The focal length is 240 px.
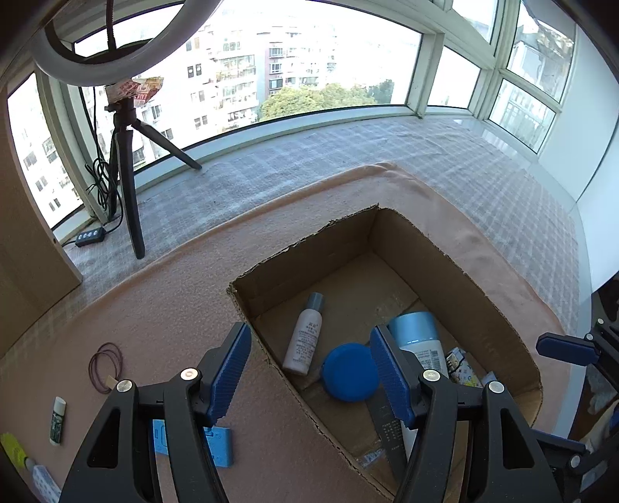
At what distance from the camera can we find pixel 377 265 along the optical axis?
250mm

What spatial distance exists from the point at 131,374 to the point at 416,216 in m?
0.400

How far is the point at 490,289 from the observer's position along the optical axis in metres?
0.247

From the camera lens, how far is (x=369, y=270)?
0.247 metres

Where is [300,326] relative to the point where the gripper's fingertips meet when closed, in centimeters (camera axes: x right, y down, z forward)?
(-0.8, 1.6, 5.7)

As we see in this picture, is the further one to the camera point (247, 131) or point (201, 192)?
point (247, 131)

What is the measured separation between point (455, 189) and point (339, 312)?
13.80 inches

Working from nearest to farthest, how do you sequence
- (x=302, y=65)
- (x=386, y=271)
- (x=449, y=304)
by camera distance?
1. (x=449, y=304)
2. (x=386, y=271)
3. (x=302, y=65)

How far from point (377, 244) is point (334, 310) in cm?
8.8

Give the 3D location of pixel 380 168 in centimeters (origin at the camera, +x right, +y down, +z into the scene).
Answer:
(11.9, -16.3, 37.1)

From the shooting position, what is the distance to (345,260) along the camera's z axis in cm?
24.6

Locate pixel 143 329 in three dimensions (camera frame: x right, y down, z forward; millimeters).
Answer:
(-172, 68, 194)

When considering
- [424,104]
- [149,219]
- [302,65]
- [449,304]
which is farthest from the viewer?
[424,104]

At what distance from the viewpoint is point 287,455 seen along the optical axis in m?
0.145

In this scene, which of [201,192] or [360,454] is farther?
[201,192]

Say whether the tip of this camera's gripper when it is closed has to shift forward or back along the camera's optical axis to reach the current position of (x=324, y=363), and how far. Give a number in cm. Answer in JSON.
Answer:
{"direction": "forward", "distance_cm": 4.5}

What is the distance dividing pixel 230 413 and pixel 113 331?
6.32 inches

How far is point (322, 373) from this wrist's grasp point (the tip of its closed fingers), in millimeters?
67

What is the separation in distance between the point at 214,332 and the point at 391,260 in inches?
7.63

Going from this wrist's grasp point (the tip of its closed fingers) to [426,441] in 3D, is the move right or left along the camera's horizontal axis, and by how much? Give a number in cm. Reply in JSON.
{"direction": "right", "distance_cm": 3.1}

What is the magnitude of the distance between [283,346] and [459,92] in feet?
4.264

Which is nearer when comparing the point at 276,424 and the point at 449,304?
the point at 276,424

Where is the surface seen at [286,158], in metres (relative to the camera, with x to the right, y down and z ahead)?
(-0.042, -0.181, 0.383)

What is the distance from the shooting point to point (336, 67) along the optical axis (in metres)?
0.412

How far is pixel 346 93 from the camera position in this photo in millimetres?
484

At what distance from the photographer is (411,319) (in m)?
0.192
